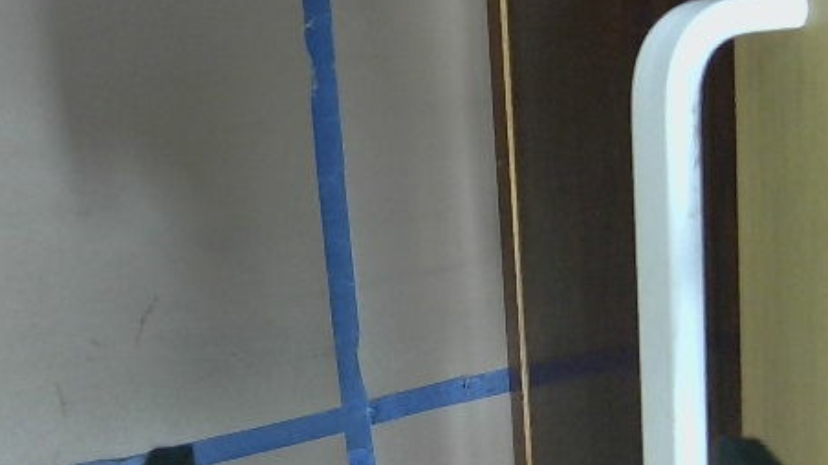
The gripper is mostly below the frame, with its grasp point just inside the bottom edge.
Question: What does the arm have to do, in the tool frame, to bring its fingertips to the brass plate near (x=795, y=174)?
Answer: 0.069m right; 0.053m up; 0.014m forward

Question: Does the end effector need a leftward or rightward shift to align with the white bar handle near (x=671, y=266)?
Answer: right

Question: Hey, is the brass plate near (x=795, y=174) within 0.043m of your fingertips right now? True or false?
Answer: false

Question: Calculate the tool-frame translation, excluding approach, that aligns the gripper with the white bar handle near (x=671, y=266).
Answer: 0.042m right; 0.036m up

